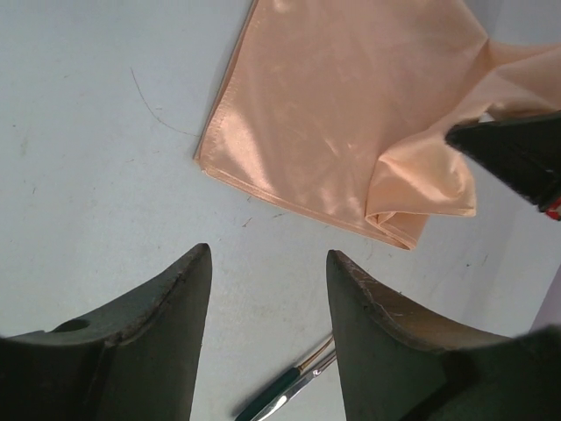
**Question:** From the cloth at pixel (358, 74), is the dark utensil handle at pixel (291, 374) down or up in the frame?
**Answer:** Down.

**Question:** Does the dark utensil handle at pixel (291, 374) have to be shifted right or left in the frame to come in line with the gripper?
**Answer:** Left.

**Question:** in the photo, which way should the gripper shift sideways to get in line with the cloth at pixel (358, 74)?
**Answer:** Right.

